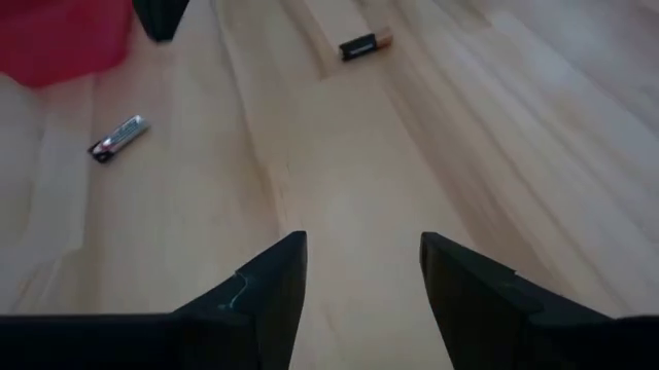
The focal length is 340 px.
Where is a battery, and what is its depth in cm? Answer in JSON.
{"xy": [110, 144], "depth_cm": 27.3}
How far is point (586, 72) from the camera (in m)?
0.25
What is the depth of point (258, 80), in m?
0.30
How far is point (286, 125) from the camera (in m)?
0.27
